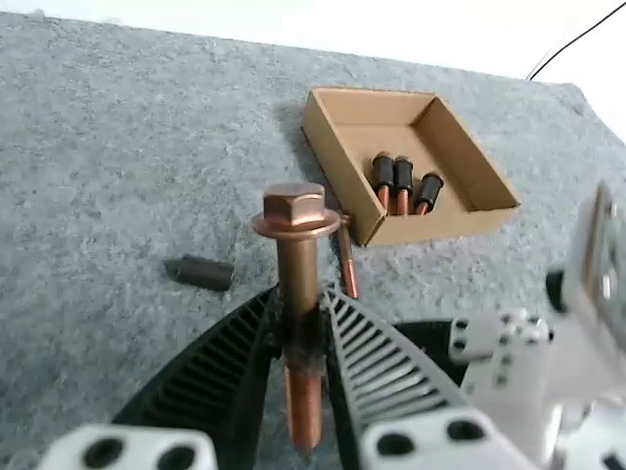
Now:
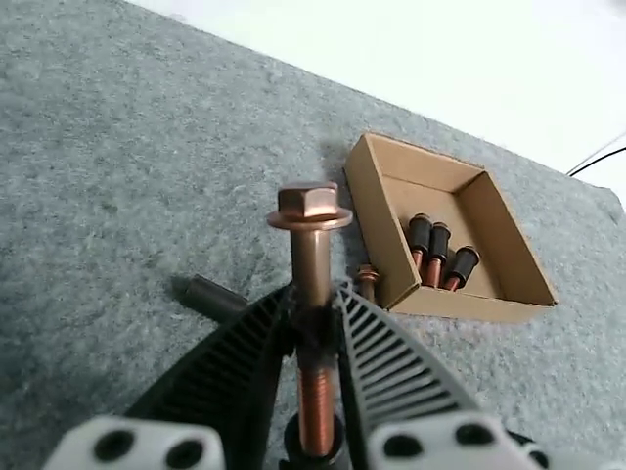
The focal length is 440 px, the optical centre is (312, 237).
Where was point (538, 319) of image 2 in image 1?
[510, 223]
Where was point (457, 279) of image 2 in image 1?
[425, 204]
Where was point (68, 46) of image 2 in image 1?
[18, 76]
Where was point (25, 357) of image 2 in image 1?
[56, 354]
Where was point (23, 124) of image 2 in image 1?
[0, 159]
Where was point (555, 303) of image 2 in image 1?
[519, 204]
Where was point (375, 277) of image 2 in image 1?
[347, 220]
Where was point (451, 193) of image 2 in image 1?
[409, 125]
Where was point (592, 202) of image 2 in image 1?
[554, 100]
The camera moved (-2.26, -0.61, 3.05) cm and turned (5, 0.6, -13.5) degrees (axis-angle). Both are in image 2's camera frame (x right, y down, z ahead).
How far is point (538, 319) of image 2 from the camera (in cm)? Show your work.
Same point in image 1: (510, 223)
Lens distortion: small
With the camera's turn undone = (510, 223) rotated by (-5, -0.6, 13.5) degrees = (499, 307)
Shift in x = 499 - 538 = -39 px
Pixels from centre = 499 - 312 = 187 px
Depth = (focal length × move right - pixels from centre × move ahead) / shift = (440 × (-2.26) - 187 × 3.05) / (-39) = (-994.4 - 570.35) / (-39) = -1564.75 / (-39) = 40.1 cm
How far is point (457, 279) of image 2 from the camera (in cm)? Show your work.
Same point in image 1: (425, 204)
Lens distortion: small
With the camera's turn undone = (425, 204) rotated by (-5, -0.6, 13.5) degrees = (420, 269)
Shift in x = 420 - 457 = -37 px
Pixels from centre = 420 - 312 = 108 px
Depth = (focal length × move right - pixels from centre × move ahead) / shift = (440 × (-2.26) - 108 × 3.05) / (-37) = (-994.4 - 329.4) / (-37) = -1323.8 / (-37) = 35.8 cm
